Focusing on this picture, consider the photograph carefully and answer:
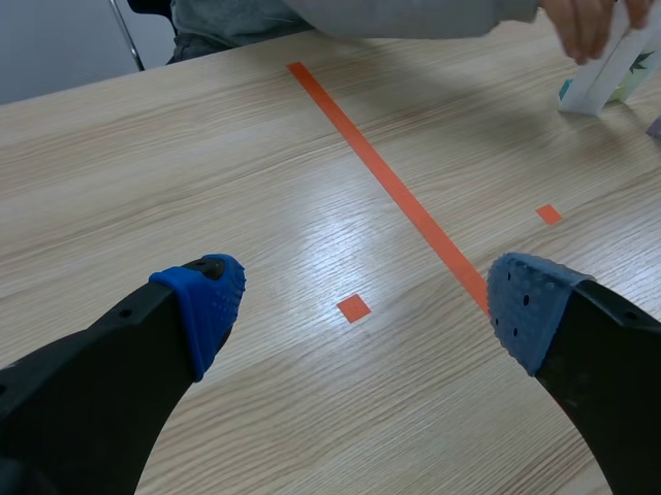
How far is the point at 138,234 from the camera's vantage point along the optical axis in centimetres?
35.0

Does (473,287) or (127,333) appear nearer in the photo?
(127,333)

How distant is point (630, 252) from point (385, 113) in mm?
274

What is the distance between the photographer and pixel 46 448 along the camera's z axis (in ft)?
0.20

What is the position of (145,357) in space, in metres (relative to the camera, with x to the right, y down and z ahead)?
(-0.039, 0.021, 0.083)

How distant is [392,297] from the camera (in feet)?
1.07

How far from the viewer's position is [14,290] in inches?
12.51

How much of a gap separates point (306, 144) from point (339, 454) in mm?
290

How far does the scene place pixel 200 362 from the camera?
0.338 ft

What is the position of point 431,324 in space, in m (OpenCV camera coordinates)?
(0.076, 0.053, 0.315)

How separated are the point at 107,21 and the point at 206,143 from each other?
31.40 inches

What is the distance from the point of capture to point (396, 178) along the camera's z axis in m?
0.40

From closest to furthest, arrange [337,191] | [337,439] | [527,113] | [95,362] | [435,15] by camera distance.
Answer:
[95,362], [337,439], [337,191], [435,15], [527,113]

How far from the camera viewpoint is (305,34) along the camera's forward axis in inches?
20.76

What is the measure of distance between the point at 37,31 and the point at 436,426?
3.801ft

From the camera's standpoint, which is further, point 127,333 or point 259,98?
point 259,98

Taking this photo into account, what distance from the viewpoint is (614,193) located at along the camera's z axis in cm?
39.9

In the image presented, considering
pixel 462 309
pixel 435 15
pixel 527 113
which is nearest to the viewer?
pixel 462 309

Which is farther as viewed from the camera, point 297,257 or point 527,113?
point 527,113

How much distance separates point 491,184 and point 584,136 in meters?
0.14

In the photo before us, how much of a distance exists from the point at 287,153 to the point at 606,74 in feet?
1.17

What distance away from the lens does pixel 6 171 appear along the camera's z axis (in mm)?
384

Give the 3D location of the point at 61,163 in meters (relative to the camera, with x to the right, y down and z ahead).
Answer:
(-0.265, -0.090, 0.392)
